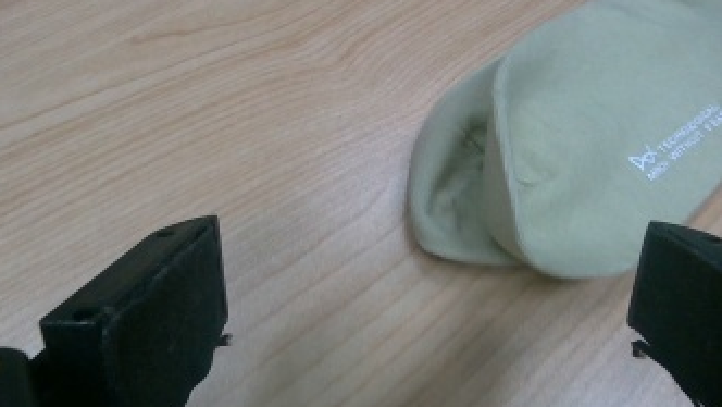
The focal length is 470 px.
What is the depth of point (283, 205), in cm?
13.9
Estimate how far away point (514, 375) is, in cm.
12.4
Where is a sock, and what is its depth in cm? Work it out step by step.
Location: (644, 88)
Opposite edges: (573, 14), (711, 190)
Size in pixels = √((711 - 573)² + (190 - 14)²) = 224 px
Physical size ≈ 7.5 cm
Distance = focal length × physical size / size in pixels = 470 × 7.5 / 224 = 15.7 cm
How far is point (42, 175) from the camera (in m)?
0.135
